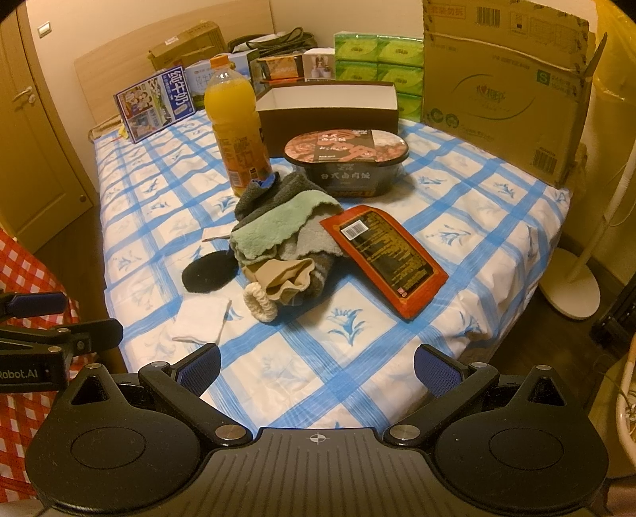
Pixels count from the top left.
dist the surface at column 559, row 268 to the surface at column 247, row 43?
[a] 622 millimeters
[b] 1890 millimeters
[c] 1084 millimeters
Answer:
[b] 1890 millimeters
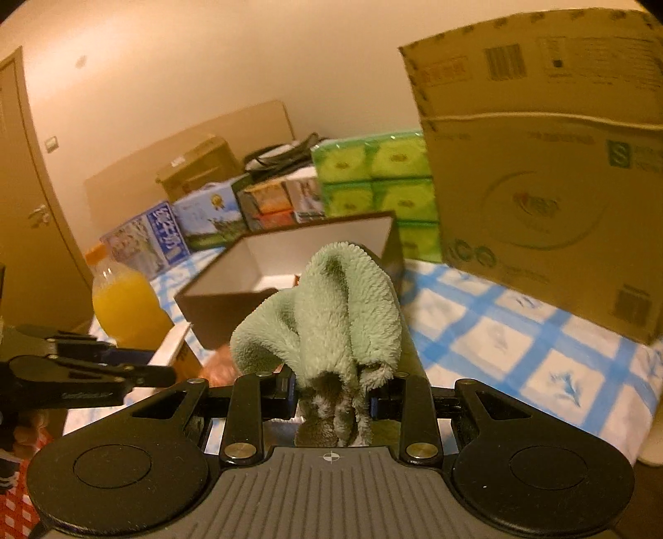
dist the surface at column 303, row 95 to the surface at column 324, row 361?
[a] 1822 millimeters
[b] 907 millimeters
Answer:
[a] 1822 millimeters
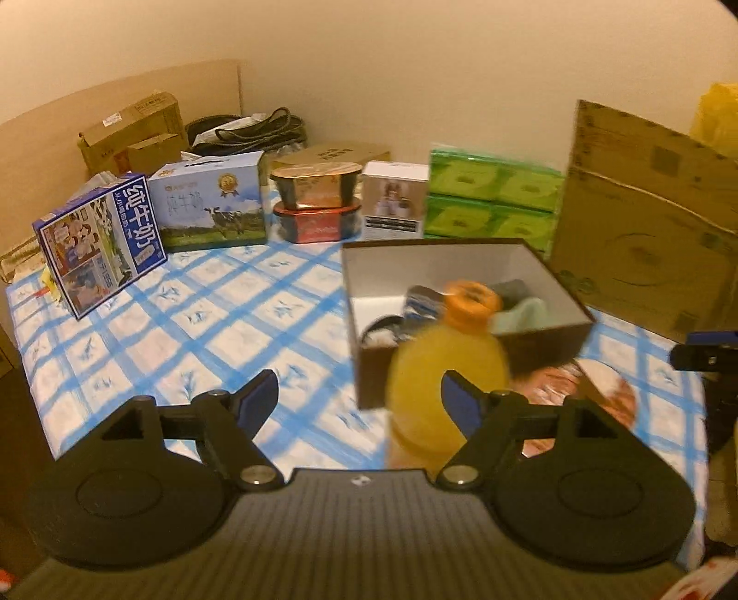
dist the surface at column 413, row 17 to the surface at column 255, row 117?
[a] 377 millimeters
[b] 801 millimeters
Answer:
[b] 801 millimeters
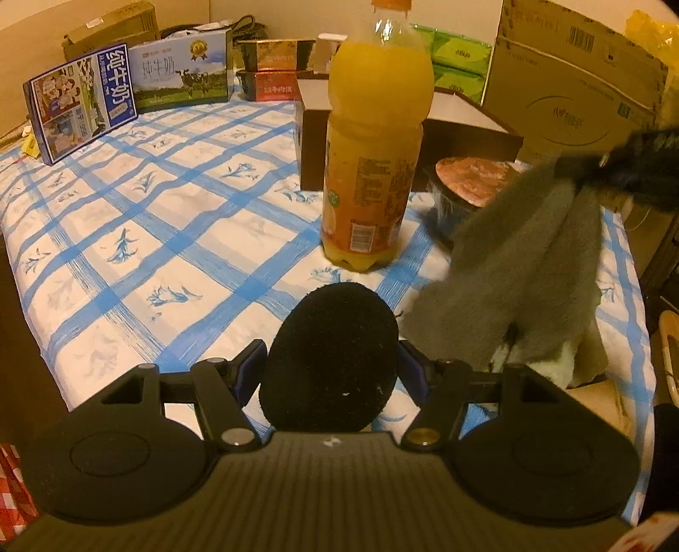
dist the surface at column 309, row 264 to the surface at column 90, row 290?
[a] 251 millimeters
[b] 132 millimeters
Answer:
[a] 251 millimeters
